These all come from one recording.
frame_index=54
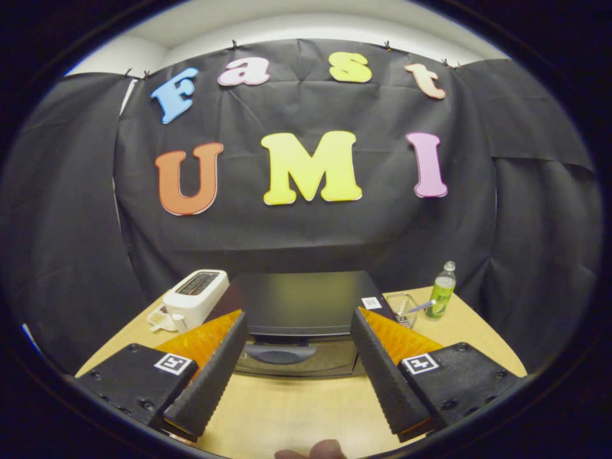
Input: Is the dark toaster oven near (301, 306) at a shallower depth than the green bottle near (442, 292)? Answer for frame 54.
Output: yep
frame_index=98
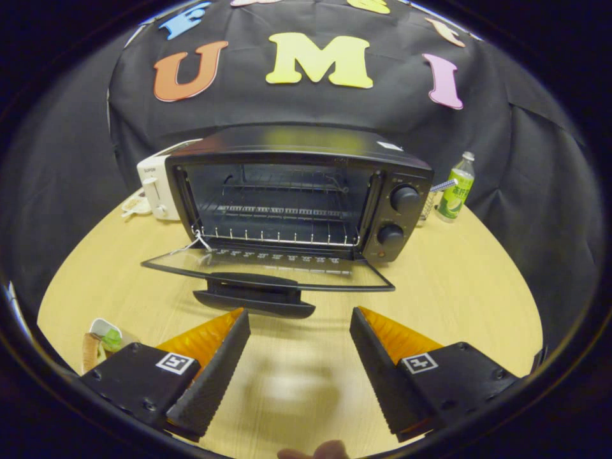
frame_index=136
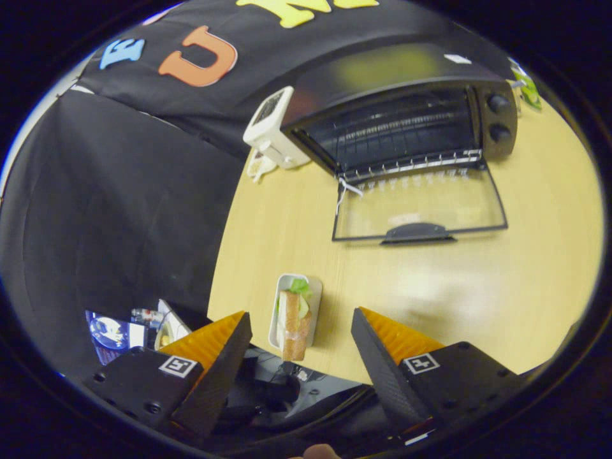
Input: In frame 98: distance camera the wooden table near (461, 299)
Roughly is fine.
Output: About 10 inches.
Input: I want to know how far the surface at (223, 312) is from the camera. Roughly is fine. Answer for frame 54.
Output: The surface at (223, 312) sits about 13 inches away.
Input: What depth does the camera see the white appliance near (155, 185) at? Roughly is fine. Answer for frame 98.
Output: 13 inches, roughly.
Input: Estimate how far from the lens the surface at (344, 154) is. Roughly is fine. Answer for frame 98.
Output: About 8 inches.
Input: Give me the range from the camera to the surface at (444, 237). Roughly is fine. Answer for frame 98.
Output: About 16 inches.
